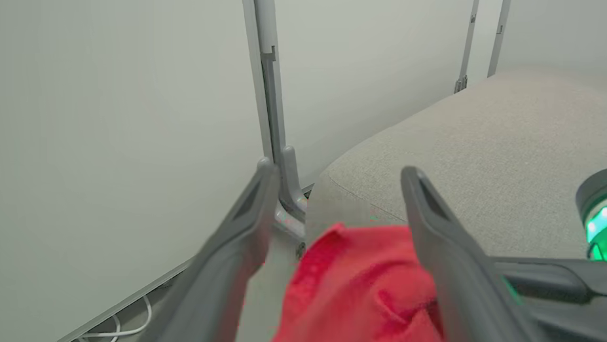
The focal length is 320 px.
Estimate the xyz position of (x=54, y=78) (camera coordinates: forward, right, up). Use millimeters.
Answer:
(489, -356, 133)

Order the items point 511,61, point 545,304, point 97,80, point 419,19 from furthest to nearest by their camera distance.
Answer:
point 511,61 → point 419,19 → point 97,80 → point 545,304

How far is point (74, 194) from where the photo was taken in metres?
0.565

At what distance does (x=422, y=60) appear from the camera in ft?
3.770

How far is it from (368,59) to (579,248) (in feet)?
2.498

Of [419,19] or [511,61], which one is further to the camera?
[511,61]

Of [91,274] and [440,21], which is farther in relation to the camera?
[440,21]

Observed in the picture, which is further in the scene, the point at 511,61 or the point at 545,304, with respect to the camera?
the point at 511,61

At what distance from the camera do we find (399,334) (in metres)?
0.105

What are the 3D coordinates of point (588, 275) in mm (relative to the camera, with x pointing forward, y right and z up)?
(100, 101, -38)

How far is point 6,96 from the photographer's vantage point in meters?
0.461

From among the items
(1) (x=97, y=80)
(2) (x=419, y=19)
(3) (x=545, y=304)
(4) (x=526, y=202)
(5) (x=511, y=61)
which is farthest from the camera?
(5) (x=511, y=61)

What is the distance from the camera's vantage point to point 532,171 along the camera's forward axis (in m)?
0.443

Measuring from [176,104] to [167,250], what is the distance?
313 millimetres

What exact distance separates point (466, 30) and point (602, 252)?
1.483 meters

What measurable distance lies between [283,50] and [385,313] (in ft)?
2.321

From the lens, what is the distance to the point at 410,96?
119.7 centimetres

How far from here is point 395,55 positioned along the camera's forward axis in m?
1.022

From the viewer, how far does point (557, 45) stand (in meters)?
1.040

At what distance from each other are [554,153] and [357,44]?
1.931 feet

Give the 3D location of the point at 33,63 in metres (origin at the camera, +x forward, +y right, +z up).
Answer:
(0.467, -0.369, 0.147)

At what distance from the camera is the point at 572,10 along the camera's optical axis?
0.958m
